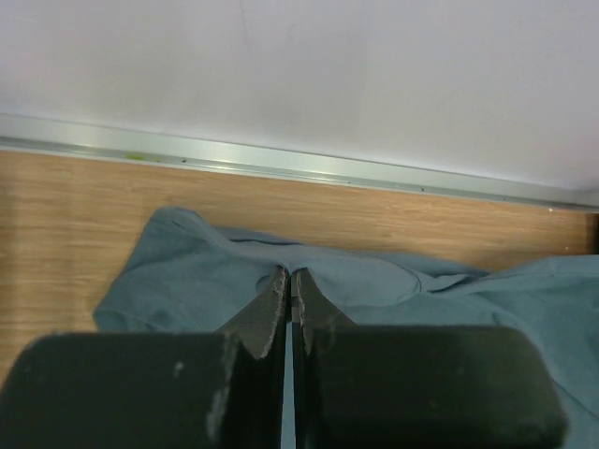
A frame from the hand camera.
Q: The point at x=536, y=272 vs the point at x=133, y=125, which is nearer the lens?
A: the point at x=133, y=125
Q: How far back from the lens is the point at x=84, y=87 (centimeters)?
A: 28.9 cm
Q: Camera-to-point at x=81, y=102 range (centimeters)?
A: 31.1 cm
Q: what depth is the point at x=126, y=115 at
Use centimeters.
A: 33.3 cm
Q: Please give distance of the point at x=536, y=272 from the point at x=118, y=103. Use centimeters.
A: 48.3 cm
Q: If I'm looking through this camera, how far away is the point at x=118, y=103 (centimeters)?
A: 31.3 cm
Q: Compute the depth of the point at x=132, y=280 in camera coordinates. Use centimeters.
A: 31.5 cm
